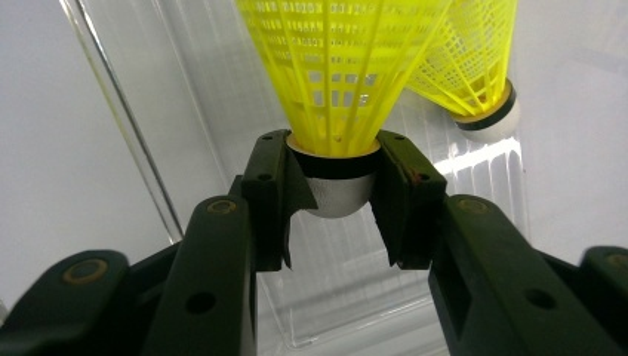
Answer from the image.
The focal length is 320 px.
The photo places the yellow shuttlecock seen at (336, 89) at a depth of 0.080 m.
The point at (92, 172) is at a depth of 0.142 m.
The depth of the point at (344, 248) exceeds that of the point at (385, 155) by 0.076 m.
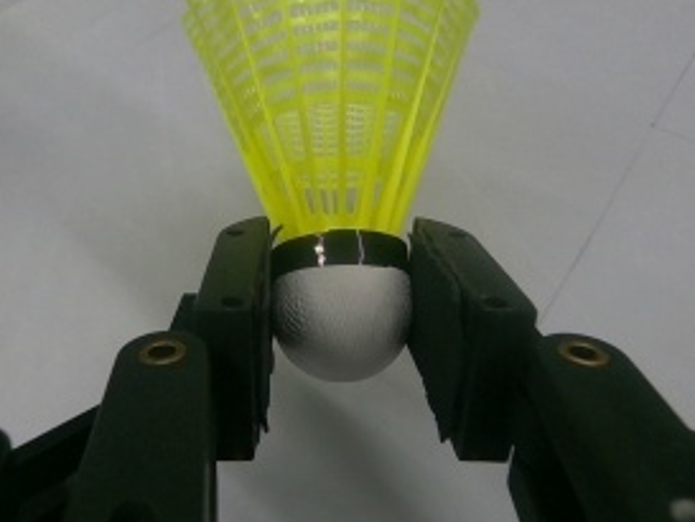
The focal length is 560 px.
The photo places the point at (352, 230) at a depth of 0.083 m.
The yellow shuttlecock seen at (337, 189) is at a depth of 0.086 m.
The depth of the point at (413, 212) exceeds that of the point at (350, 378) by 0.081 m.
